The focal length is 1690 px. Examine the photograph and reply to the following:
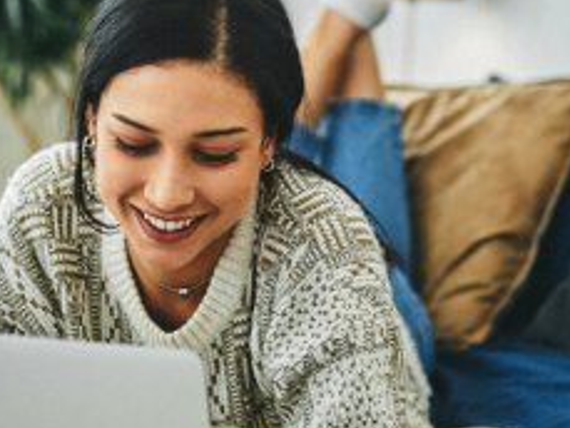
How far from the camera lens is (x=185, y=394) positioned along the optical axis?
1165 millimetres

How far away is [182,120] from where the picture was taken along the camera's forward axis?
1.48m

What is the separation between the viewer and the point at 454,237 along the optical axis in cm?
252

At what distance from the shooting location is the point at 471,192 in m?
2.55

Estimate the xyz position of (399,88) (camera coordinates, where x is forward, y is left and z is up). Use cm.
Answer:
(290, -19, 21)

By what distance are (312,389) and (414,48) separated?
303 centimetres

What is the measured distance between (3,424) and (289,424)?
0.39 metres

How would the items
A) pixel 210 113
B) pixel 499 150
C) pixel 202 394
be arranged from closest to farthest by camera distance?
pixel 202 394 → pixel 210 113 → pixel 499 150

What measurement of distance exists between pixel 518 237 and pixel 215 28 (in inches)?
44.2

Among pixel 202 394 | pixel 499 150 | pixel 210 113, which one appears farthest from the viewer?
pixel 499 150

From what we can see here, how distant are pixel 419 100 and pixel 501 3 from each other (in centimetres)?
154

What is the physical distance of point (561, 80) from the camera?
271cm

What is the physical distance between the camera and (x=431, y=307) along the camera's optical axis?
2.49 m

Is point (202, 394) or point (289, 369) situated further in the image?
point (289, 369)

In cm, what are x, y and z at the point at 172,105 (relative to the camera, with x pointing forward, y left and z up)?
(148, 10, 9)

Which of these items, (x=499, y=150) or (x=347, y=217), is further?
(x=499, y=150)

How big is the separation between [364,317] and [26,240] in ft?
1.22

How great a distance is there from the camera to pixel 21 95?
4254mm

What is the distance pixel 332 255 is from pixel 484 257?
941 millimetres

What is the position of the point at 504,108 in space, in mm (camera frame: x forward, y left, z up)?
(2629, -336, 162)

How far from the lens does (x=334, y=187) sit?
5.63ft

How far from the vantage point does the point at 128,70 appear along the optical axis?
1511 millimetres
